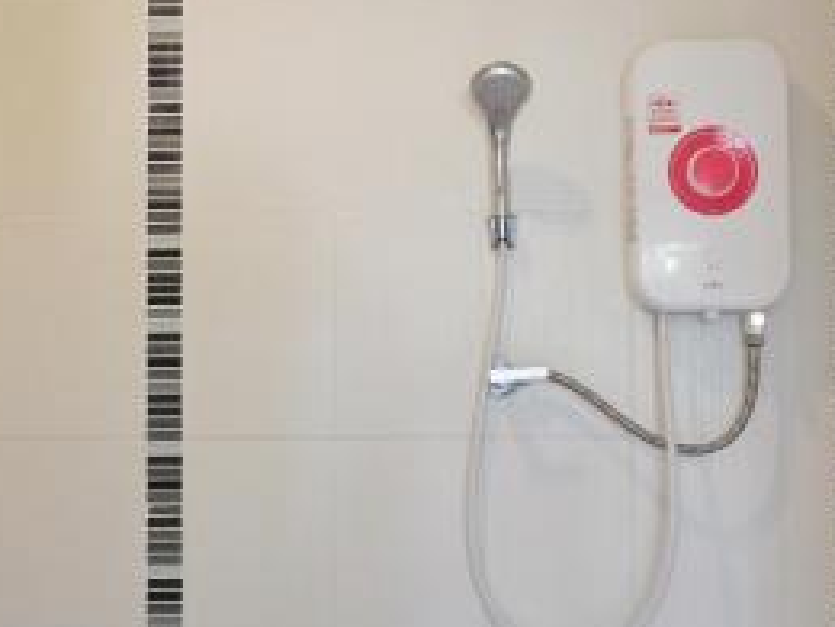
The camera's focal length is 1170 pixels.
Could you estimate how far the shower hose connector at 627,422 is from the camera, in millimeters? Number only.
1632
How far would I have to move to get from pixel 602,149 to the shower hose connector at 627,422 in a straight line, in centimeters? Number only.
39.4
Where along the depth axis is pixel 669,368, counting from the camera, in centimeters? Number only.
164.7
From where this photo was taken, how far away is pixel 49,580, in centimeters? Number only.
168.2
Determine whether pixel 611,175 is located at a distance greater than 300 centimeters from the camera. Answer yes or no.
no
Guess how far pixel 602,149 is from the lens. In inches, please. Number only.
66.0
